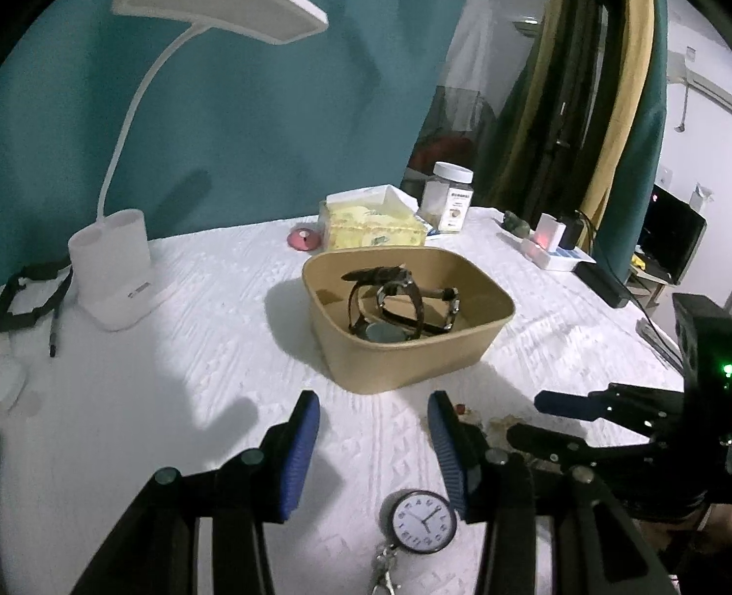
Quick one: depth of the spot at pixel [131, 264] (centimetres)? Somewhere near 23.1 centimetres.
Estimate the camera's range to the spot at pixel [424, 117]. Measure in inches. The spot at pixel [424, 117] sits about 15.7 inches away.
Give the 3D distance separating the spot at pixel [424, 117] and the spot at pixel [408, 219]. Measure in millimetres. I get 190 millimetres.
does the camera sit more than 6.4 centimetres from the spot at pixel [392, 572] Yes
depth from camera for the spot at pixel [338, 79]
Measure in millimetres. Around 305 millimetres.
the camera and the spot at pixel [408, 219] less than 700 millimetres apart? Yes
